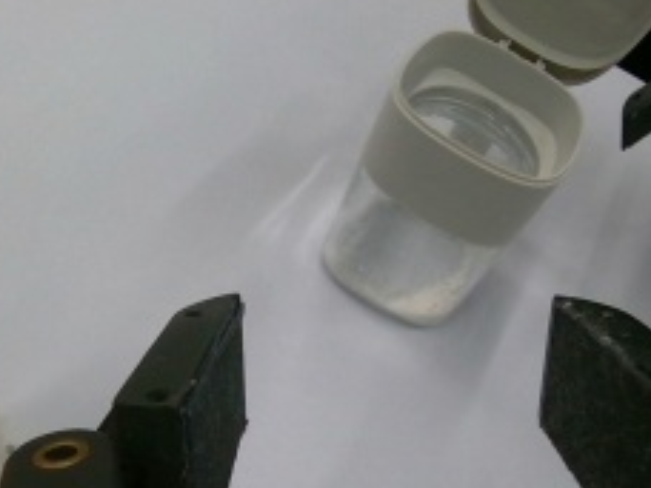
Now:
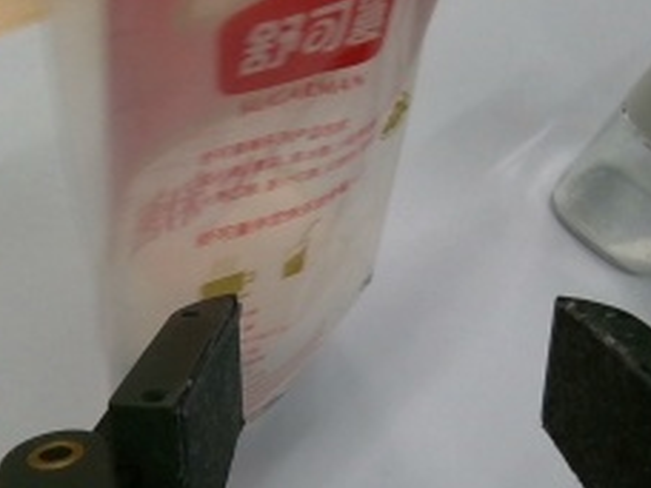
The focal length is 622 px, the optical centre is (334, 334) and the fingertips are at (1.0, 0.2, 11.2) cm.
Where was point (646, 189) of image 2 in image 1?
[418, 237]
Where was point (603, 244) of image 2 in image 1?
[383, 300]
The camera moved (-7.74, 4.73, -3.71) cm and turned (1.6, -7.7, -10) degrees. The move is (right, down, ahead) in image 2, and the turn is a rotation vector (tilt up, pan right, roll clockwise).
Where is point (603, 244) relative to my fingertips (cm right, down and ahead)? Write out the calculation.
Same point in image 1: (383, 300)
Lens distortion: small
Corrected for the turn = (383, 300) rotated by (-1.6, 7.7, 10) degrees = (472, 333)
Parallax in x = 472 - 603 = -131 px
Pixels from centre = 472 - 334 = 138 px
Depth = (focal length · move right - pixels from centre · move ahead) / parallax = (622 · (-7.74) - 138 · (-3.71)) / (-131) = (-4814.28 - (-511.98)) / (-131) = -4302.3 / (-131) = 32.8 cm
Right of the camera = (x - centre x) · depth / focal length = (603 - 334) · 32.8 / 622 = 14.2 cm
Down from the camera = (y - centre y) · depth / focal length = (244 - 334) · 32.8 / 622 = -4.7 cm
From the fingertips = (right, down, depth) - fingertips = (14.2, -4.7, 32.8) - (1.0, 0.2, 11.2) = (13.2, -4.9, 21.6) cm
Between the fingers? no
